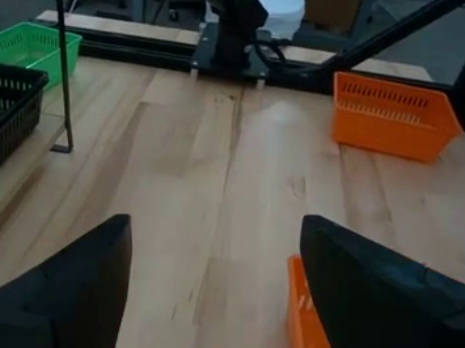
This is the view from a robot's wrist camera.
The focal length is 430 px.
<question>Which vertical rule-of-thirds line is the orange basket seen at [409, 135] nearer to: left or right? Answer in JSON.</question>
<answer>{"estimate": "right"}</answer>
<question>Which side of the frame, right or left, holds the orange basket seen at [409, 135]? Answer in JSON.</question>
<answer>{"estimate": "right"}</answer>
